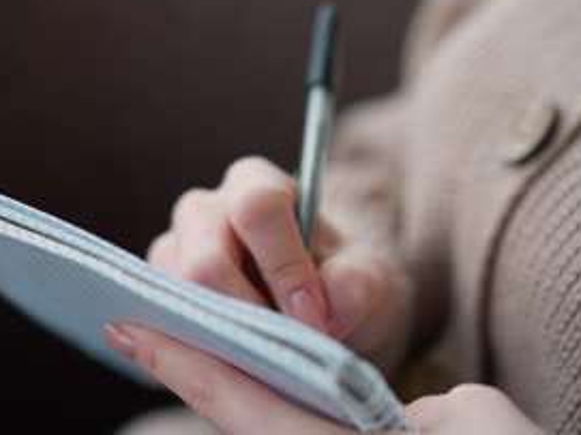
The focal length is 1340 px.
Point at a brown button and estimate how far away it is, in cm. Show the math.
Location: (530, 131)
Opposite edges: (507, 161), (552, 101)
Size in pixels = √((552 − 507)² + (161 − 101)²) = 75 px
True size ≈ 3.1 cm
Distance from the camera = focal length × true size / size in pixels = 1340 × 3.1 / 75 = 55.4 cm
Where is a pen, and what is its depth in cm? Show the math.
Location: (316, 118)
Opposite edges: (305, 247), (326, 3)
Size in pixels = √((326 − 305)² + (247 − 3)²) = 245 px
True size ≈ 9.6 cm
Distance from the camera = focal length × true size / size in pixels = 1340 × 9.6 / 245 = 52.5 cm
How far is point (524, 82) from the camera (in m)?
0.576
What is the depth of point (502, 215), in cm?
53.9
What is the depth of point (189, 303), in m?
0.382
